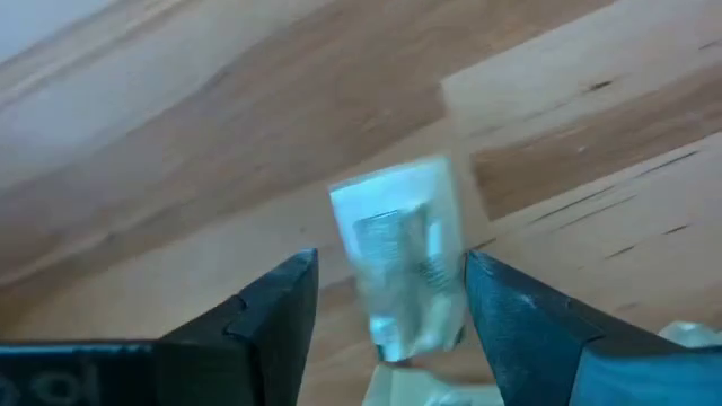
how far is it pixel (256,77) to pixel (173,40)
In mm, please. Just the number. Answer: 25
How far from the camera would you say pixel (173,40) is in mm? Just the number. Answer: 101
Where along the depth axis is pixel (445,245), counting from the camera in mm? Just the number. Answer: 107
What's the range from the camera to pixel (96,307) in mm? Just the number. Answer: 120
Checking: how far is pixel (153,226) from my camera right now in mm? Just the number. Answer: 113
